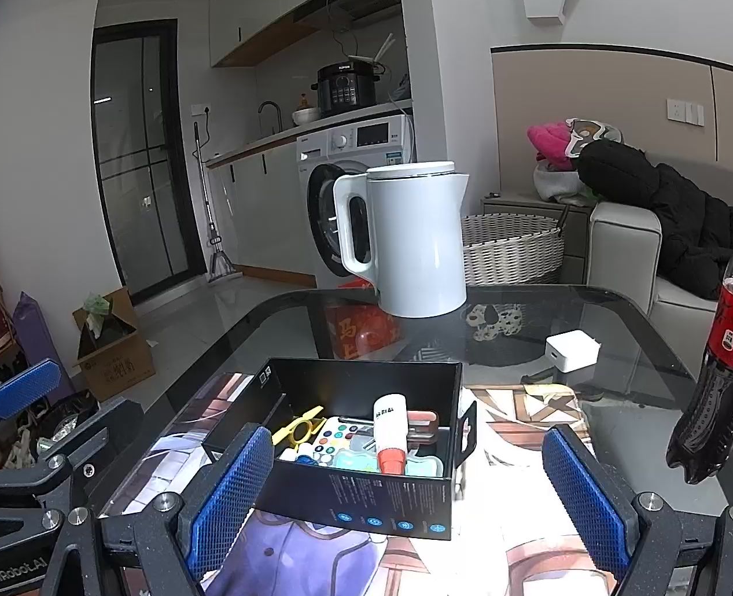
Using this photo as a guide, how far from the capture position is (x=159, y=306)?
222.5cm

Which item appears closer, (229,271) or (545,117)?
(545,117)

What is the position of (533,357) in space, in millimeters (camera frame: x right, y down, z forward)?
(197, 68, 384)

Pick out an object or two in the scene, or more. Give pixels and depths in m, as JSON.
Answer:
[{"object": "white charger", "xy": [571, 351], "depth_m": 0.345}, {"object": "black open-topped box", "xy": [369, 504], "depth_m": 0.194}, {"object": "red cap", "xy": [391, 462], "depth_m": 0.215}, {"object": "printed mat", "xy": [299, 585], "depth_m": 0.175}, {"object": "table", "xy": [623, 337], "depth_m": 0.390}]

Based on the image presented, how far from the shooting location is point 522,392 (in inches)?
12.86

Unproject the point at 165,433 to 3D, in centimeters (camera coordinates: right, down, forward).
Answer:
(-23.7, 14.7, 34.0)

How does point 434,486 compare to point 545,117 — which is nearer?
point 434,486

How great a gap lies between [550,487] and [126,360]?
1.58 m

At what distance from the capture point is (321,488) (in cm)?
19.9

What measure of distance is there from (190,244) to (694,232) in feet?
9.16

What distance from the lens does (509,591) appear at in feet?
0.49

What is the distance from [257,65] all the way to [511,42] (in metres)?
2.00

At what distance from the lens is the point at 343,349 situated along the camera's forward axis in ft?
1.56

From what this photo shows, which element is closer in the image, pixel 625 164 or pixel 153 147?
pixel 625 164

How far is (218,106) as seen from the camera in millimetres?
2265

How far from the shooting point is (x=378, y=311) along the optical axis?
1.879ft

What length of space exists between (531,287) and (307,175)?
1237 mm

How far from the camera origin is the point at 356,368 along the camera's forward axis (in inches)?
11.65
